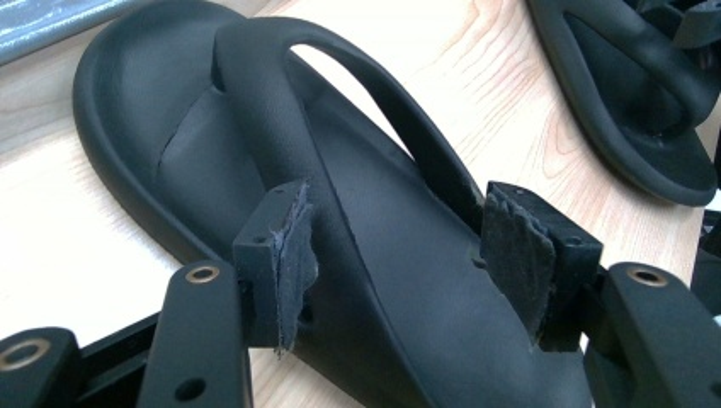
Operator: What's the spatial distance between the sandal at (194,162) and the spot at (344,308), in metres?
Robot: Estimated: 0.092 meters.
Operator: What's the z-distance of the sandal at (194,162) from the camera, in metres?
Robot: The depth is 0.161 meters.
Operator: In the actual world, the spot at (459,194) is how far from the spot at (696,155), in metres?
Robot: Around 0.259 meters, point to point.
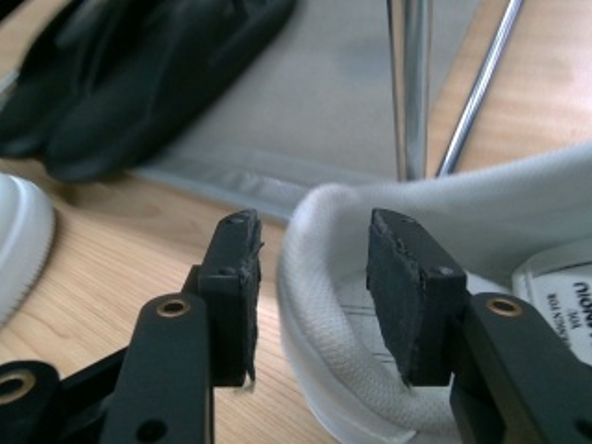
Operator: What's the spatial distance between the spot at (54,224) and the spot at (0,387), in metres?
Robot: Estimated: 0.277 meters.
Operator: What's the z-distance of the spot at (235,348) from the camera, in metres?
Robot: The depth is 0.074 meters.
Operator: In the actual world, the spot at (176,139) is how far from the spot at (217,313), in metres?
Robot: Around 0.247 meters, point to point.
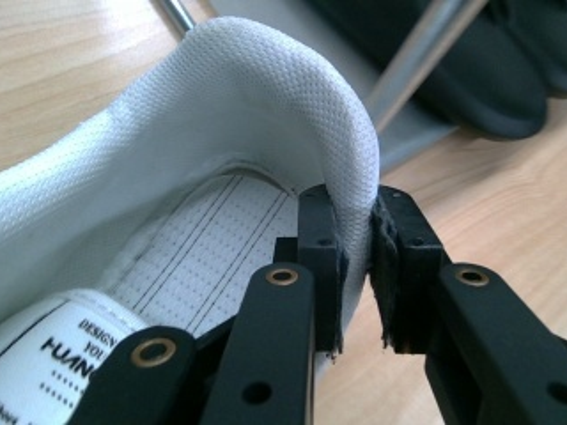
Operator: What's the spatial distance between the spot at (204,114) and the sneaker at (231,98), in metres?
Robot: Estimated: 0.014 meters.
Operator: What's the z-distance of the sneaker at (231,98) from the camera, in metres?
Robot: The depth is 0.113 meters.
Operator: In the actual world, the spot at (463,234) is how far from the spot at (147,105), in metres?
Robot: Around 0.184 meters, point to point.
